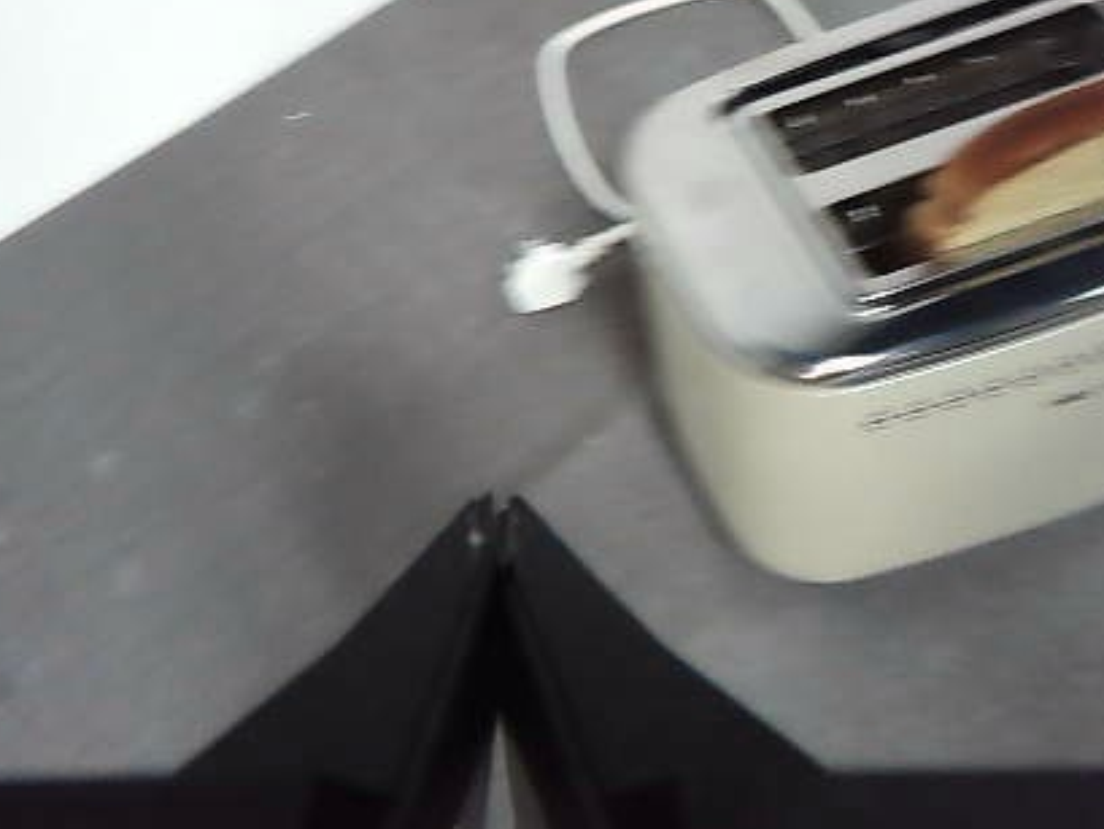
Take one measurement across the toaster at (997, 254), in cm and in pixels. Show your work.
Real size ≈ 21.5 cm
Endpoints: (920, 0), (1076, 509)
Apparent size = √((1076 − 920)² + (509 − 0)²) = 532 px
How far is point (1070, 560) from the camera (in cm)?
52.2
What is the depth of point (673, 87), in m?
0.743
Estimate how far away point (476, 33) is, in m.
0.807
